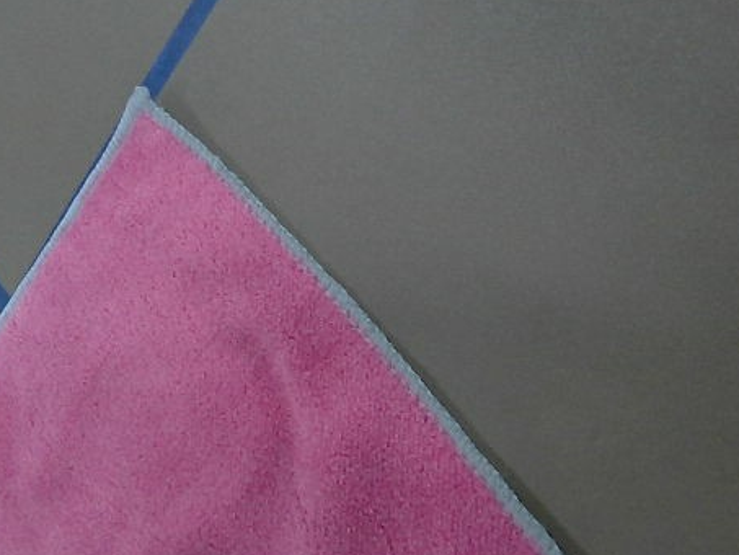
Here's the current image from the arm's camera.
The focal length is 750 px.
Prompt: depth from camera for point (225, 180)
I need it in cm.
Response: Somewhere near 26.9 centimeters.

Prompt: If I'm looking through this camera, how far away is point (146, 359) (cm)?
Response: The depth is 27.8 centimeters.

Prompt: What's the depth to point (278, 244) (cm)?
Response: About 25.7 centimeters from the camera.

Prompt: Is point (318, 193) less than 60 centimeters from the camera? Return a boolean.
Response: True

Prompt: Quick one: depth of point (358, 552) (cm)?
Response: 23.2 centimeters.

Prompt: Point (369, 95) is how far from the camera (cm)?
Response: About 25.0 centimeters from the camera.

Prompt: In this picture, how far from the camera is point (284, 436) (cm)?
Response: The depth is 24.8 centimeters.

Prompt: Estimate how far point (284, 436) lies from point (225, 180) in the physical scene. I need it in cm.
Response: Straight line: 9.3 centimeters.

